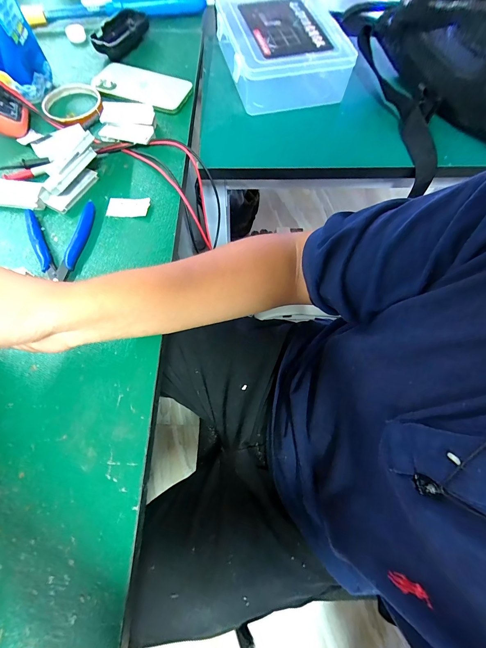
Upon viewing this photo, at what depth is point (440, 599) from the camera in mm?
182

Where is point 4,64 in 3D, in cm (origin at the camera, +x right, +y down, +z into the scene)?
(-32.1, -35.0, 36.8)

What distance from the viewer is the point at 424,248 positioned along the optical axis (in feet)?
0.69

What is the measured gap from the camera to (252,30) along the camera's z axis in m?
0.42

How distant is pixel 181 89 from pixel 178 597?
731mm

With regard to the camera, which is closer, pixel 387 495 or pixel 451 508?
pixel 451 508

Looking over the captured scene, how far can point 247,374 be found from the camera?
0.46m

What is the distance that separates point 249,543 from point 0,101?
2.261 feet

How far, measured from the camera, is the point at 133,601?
1.222ft

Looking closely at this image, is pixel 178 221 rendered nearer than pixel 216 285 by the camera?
No

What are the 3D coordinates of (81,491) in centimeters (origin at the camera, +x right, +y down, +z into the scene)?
(-13.8, 14.3, 23.3)

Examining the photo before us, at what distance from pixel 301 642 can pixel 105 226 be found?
1123 mm

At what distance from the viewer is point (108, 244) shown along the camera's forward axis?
32.8cm

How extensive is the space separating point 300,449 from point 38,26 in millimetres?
860

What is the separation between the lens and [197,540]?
0.39m

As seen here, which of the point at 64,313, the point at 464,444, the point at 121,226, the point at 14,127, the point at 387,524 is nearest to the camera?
the point at 464,444

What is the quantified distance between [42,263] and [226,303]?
0.21m

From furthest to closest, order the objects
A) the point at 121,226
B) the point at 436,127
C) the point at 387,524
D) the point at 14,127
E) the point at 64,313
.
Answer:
the point at 436,127
the point at 14,127
the point at 121,226
the point at 387,524
the point at 64,313

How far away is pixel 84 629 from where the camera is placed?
201 mm

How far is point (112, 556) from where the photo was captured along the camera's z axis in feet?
0.71

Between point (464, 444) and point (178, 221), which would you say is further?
point (178, 221)

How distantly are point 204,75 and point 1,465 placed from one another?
24.18 inches

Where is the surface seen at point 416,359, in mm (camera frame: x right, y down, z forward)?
(135, 28, 213)
